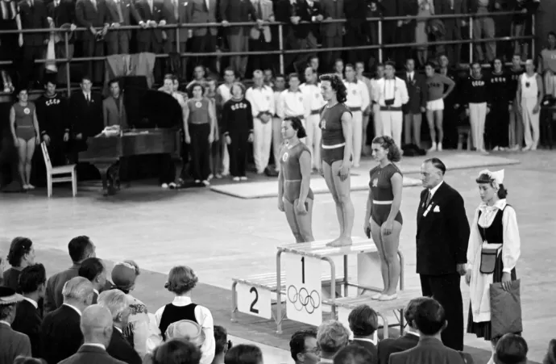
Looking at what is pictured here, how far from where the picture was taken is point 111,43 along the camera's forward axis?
4166 cm

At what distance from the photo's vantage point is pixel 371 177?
62.1 feet

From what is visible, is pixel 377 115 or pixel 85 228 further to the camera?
pixel 377 115

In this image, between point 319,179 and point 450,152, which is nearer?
point 319,179

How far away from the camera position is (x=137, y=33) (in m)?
42.2

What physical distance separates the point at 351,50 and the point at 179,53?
6218 mm

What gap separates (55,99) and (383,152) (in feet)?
69.8

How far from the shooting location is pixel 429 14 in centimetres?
4884

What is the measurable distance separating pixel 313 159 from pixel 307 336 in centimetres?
3070

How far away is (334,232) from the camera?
29658 mm

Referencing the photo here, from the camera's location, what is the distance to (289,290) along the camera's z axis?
19.7m

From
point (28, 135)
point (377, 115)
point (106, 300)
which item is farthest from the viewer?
point (377, 115)

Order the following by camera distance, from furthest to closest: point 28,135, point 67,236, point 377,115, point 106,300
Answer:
point 377,115, point 28,135, point 67,236, point 106,300

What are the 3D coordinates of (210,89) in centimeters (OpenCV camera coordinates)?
(-139, -192, 4013)

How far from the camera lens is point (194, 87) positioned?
127 ft

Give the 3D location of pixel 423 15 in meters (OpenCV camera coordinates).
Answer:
(3.65, -4.16, 48.59)

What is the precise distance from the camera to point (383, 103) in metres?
45.1

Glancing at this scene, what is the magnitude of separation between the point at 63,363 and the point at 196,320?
8.38 feet

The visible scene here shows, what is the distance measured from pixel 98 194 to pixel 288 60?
374 inches

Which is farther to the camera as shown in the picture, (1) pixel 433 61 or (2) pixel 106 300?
(1) pixel 433 61

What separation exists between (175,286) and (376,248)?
594 cm

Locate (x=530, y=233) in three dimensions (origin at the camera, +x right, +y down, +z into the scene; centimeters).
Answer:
(373, 76, 2858)

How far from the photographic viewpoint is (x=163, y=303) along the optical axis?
2175 centimetres
